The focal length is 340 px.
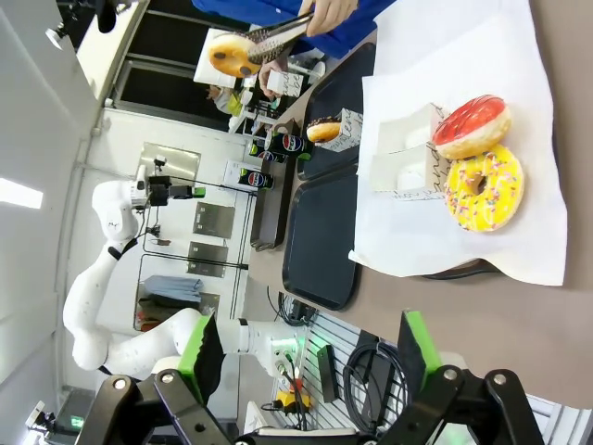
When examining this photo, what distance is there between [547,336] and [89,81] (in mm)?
4712

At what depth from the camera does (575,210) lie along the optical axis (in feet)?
0.737

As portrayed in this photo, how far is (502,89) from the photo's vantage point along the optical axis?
28.5 cm

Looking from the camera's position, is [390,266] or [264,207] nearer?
[390,266]

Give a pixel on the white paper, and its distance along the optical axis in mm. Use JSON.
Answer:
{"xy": [398, 242], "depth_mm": 417}

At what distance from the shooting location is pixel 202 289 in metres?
4.172

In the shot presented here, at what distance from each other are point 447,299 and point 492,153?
6.97 inches

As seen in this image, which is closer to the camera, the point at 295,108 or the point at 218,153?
the point at 295,108

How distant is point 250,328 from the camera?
1024 millimetres

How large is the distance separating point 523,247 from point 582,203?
71 millimetres

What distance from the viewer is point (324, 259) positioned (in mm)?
653

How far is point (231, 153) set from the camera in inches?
178.74

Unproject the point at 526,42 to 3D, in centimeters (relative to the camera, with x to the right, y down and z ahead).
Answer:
(23.8, -19.4, 25.0)

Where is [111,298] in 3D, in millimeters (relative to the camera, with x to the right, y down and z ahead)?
(-2362, 889, 3764)

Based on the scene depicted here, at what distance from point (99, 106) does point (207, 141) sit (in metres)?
1.627

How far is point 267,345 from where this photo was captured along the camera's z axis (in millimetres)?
1011

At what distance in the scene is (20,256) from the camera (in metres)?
2.353
